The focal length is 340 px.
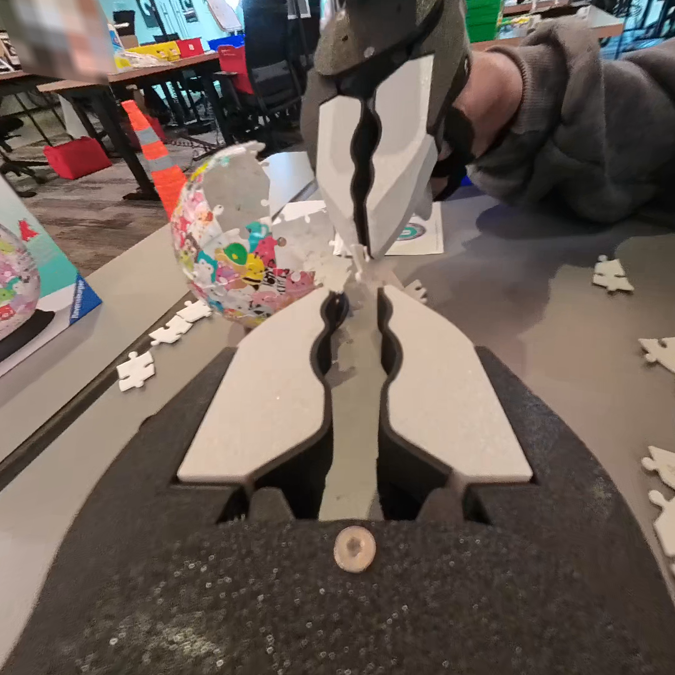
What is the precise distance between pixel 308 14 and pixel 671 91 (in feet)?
11.148

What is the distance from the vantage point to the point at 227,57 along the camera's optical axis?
2.306 m

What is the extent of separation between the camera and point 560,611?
0.143 feet

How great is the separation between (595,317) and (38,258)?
454 mm

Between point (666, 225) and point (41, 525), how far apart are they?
1.737 feet

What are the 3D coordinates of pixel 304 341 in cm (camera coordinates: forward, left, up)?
(9.7, 0.9, -0.1)

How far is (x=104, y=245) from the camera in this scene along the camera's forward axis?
2.153 meters

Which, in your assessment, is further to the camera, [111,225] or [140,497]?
[111,225]

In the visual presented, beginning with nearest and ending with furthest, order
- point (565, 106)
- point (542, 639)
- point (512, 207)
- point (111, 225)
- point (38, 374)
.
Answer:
point (542, 639) → point (565, 106) → point (38, 374) → point (512, 207) → point (111, 225)

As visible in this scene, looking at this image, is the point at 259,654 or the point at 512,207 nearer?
the point at 259,654

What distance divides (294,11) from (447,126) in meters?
3.337

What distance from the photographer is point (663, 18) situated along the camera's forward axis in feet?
10.603

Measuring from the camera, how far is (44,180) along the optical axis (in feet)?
11.666

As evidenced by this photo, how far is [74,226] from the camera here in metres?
2.476

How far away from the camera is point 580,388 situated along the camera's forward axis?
19.5cm

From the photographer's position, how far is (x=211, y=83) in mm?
2725

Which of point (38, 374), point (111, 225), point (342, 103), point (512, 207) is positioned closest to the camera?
point (342, 103)

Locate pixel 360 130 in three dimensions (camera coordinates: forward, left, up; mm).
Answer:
(157, -12, 101)

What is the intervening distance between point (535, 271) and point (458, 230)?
0.100 metres

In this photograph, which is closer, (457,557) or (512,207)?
(457,557)

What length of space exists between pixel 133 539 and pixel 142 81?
306.8cm

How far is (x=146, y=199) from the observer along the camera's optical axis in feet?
8.577

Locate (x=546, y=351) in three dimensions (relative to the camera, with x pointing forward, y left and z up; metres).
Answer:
(0.217, -0.142, -0.009)
